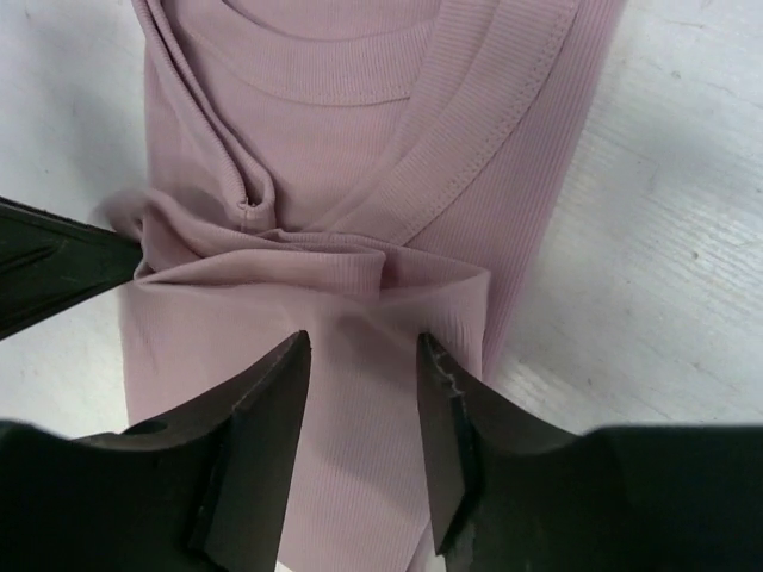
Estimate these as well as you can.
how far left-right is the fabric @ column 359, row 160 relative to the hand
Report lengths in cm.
0.4 cm to the left.
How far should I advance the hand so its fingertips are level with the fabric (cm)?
8.3 cm.
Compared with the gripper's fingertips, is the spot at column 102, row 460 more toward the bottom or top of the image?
Bottom.
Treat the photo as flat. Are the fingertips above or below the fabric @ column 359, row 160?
Below.
